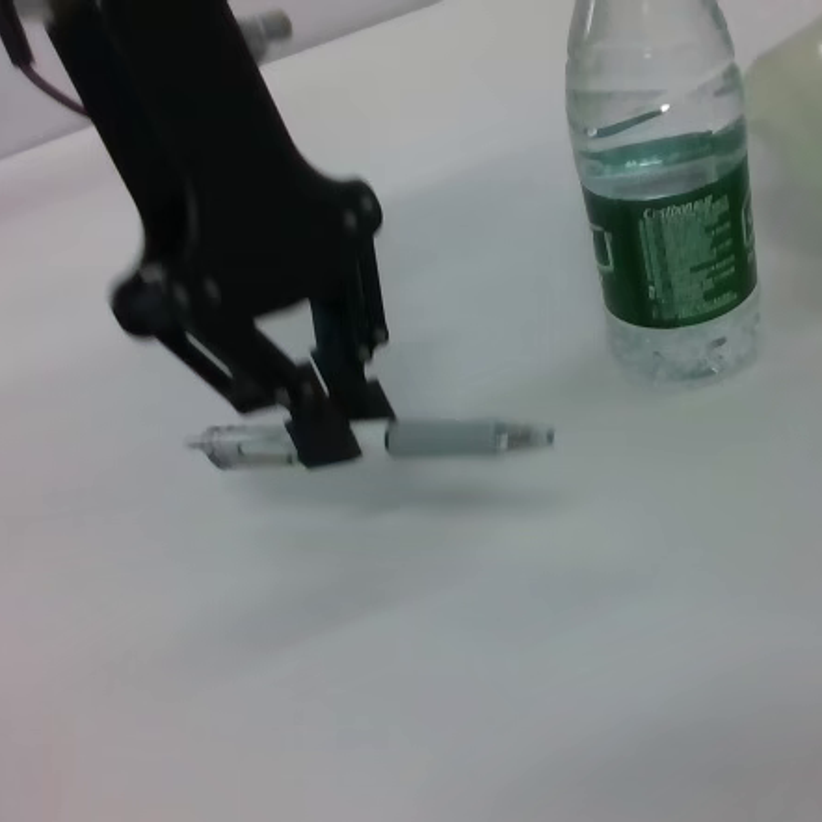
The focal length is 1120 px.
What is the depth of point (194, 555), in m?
0.415
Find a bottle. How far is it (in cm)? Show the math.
Position in the image: (657, 121)
Edges: (585, 196), (748, 183)
Size in the image = sqrt((748 - 585)^2 + (196 - 183)^2) = 164 px
Actual size: about 5.6 cm
Distance = focal length * actual size / size in the image = 1120 * 5.6 / 164 = 38.2 cm
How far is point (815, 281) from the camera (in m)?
0.468
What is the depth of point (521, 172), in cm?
60.4
